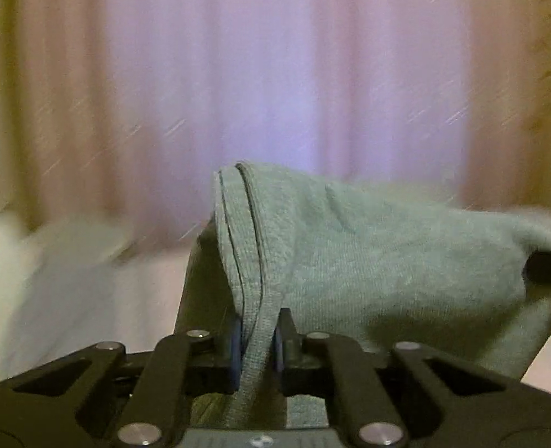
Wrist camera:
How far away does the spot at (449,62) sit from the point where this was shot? 179.3 centimetres
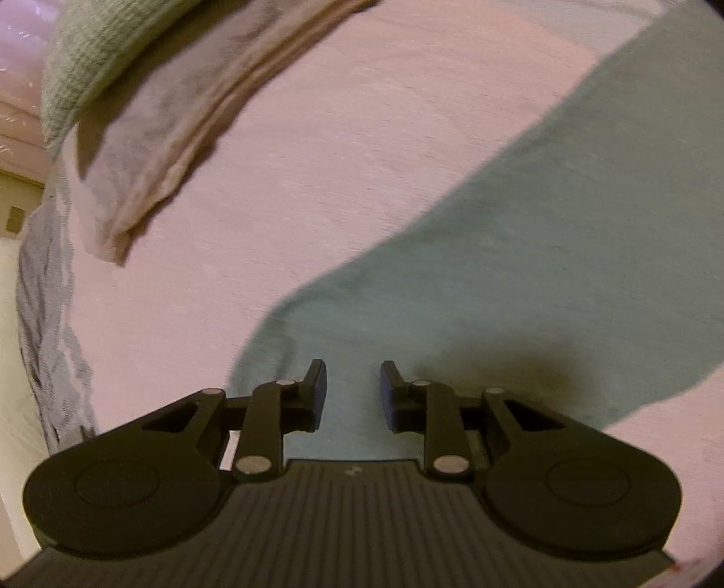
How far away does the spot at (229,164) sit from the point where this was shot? 38.1 centimetres
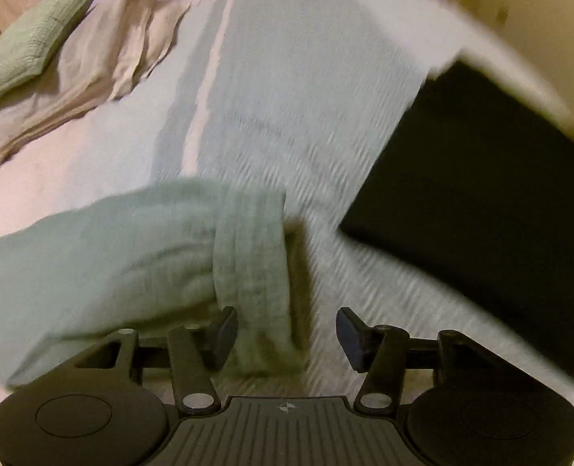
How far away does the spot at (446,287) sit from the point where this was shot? 24.3 centimetres
